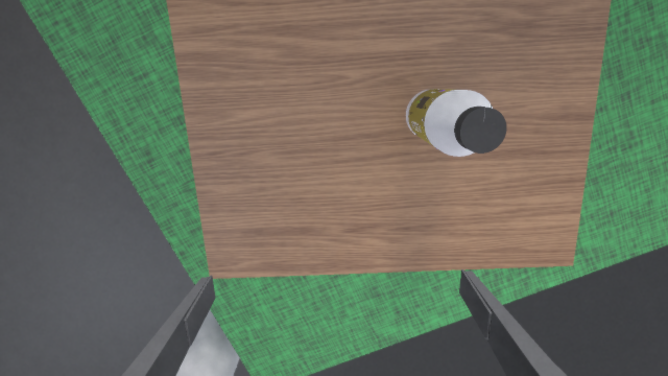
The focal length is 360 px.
How far does the bottle at (456, 121) lie from the point of view of this shot in millimetres?
246 millimeters
Say how much deeper the spot at (58, 236) sits than the spot at (252, 252). [millimetres]
876 millimeters
How distant is the spot at (252, 252) from the bottle at (456, 121) in millimetres?
276 millimeters
Estimate how far the spot at (6, 122) lies from the spot at (58, 236) in the physical scene. [millimetres]
412 millimeters
Using depth, how far is the spot at (94, 193) from the spot at (48, 161) in millimetres?
177 millimeters
I'm trying to tell which is farther from the camera, the spot at (48, 161) or the spot at (581, 6).
The spot at (48, 161)
does the spot at (643, 240) exceed 190 millimeters in distance from the camera
Yep
How far away from the viewer does the spot at (6, 122) sit in millimetres?
1188 millimeters
